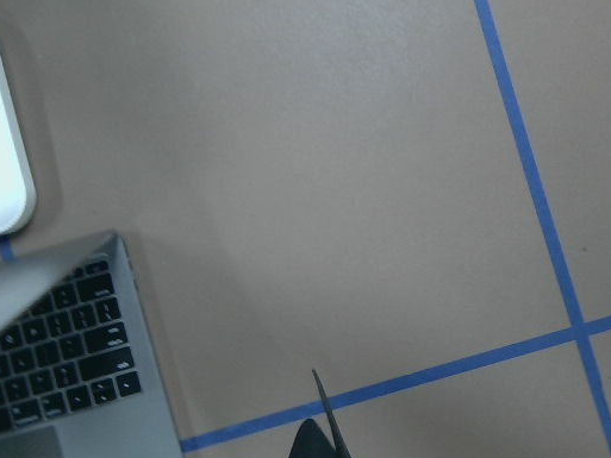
What's the distance from my viewpoint to the point at (169, 425)? I need it in inches. A rough figure will do. Return JSON.
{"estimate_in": 16}
The point at (186, 376) — depth? I need it in inches. A rough figure will do. Return JSON.
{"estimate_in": 16}
Report the depth value at the point at (325, 189). I need it in inches. A rough figure will do. Return JSON.
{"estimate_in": 16}
Please tell me the depth of the point at (357, 176) as seen from the camera. I need it in inches. A rough figure will do. Return JSON.
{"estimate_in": 16}
Can you measure the point at (186, 376) to the point at (351, 343)? I need it in inches. A rough figure will do. Return JSON.
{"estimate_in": 5}
Need depth of the point at (468, 277) from the camera. I need it in inches. A rough figure will do. Return JSON.
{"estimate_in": 16}
